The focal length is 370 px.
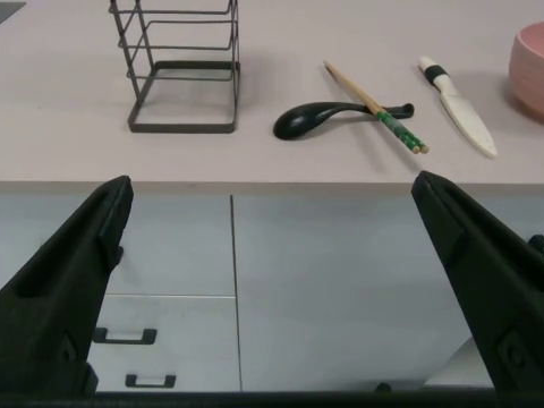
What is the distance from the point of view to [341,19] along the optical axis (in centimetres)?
65.5

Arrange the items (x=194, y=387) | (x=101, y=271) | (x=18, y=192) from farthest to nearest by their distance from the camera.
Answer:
(x=194, y=387) → (x=18, y=192) → (x=101, y=271)

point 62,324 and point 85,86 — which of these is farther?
point 85,86

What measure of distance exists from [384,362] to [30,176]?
0.66 meters

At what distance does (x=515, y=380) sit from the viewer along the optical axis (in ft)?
0.28

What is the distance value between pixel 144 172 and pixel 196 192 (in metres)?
0.06

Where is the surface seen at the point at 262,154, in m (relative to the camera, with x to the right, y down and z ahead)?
(-0.011, -0.050, 0.375)

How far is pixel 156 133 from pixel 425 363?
64.5 cm

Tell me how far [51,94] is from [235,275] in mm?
325

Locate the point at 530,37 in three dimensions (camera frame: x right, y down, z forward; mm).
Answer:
(307, -197, 462)

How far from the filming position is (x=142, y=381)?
0.74m

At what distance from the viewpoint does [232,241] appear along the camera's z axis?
42.5 centimetres

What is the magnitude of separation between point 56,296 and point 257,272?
1.310 feet

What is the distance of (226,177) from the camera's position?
0.35 meters

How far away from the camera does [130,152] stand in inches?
14.65

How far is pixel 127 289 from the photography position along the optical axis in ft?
1.63

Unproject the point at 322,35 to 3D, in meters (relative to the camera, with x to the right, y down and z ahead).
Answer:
(0.079, -0.267, 0.598)

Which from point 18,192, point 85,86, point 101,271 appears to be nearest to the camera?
point 101,271

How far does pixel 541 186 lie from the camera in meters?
0.36

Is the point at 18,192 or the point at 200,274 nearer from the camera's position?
the point at 18,192

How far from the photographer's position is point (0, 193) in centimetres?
34.6

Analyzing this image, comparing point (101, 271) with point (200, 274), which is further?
point (200, 274)

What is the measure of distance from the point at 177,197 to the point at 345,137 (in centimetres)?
18.6
